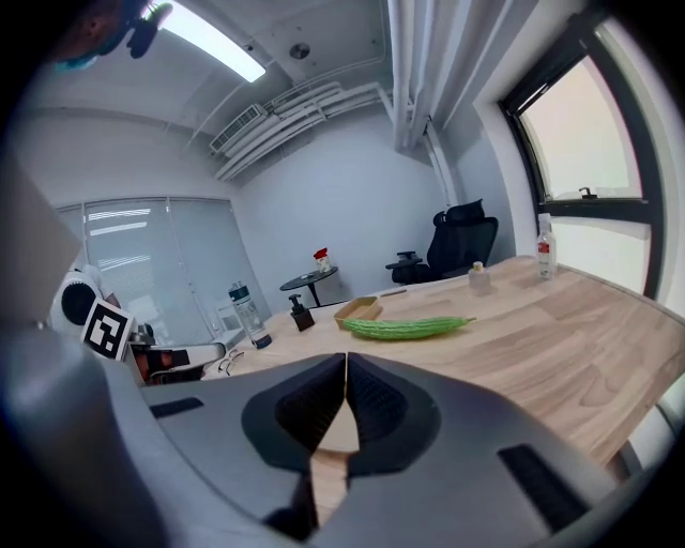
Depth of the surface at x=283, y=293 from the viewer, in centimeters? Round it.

I'd say 257 centimeters.

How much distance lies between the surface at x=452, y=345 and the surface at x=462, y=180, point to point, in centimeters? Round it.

Roughly 188 centimeters.

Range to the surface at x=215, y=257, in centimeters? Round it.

It's 194 centimeters away.

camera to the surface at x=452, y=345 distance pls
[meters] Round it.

I'd say 0.29 meters.

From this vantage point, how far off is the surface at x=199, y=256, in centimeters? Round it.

Roughly 171 centimeters from the viewpoint.

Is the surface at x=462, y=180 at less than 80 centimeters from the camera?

No

